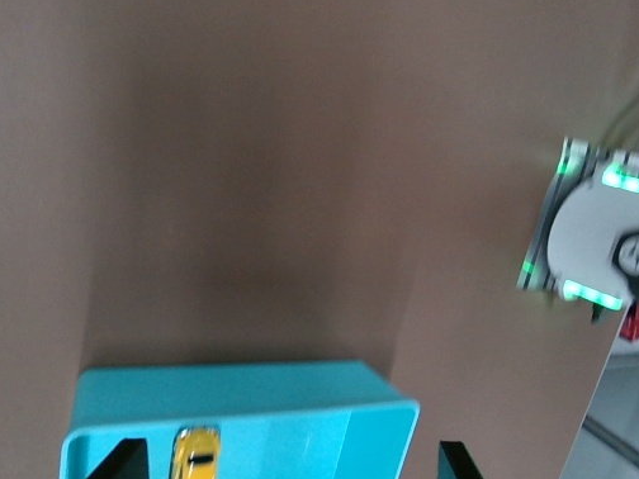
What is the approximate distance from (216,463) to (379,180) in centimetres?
33.4

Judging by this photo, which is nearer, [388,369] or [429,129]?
[429,129]

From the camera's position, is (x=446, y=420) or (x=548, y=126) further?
(x=446, y=420)

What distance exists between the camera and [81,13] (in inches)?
14.27

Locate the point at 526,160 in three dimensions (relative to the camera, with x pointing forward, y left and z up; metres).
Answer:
(0.583, -0.246, 0.094)

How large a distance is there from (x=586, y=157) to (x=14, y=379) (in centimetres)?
67.6

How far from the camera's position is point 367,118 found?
0.48 m

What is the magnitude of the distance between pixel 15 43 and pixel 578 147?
598 millimetres

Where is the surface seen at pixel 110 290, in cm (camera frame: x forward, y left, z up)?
(42.8, 18.2, -4.5)

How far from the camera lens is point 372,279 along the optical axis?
21.30 inches

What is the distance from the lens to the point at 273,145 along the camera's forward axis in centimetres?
45.0

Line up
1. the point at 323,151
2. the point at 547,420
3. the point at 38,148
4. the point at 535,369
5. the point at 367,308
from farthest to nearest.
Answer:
the point at 547,420 → the point at 535,369 → the point at 367,308 → the point at 323,151 → the point at 38,148

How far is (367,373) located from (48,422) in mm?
313

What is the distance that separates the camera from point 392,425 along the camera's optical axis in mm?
512

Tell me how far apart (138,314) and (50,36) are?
0.23 metres

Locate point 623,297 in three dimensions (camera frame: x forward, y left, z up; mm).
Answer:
(576, -363, -69)

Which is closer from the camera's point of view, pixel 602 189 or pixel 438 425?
pixel 602 189

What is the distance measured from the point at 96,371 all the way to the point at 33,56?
0.867 feet

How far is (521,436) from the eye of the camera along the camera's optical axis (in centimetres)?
75.5

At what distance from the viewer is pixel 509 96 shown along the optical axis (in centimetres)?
54.4

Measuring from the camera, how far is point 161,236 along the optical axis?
433mm

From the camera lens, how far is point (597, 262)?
576 millimetres

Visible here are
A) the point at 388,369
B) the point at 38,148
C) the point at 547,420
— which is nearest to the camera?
the point at 38,148
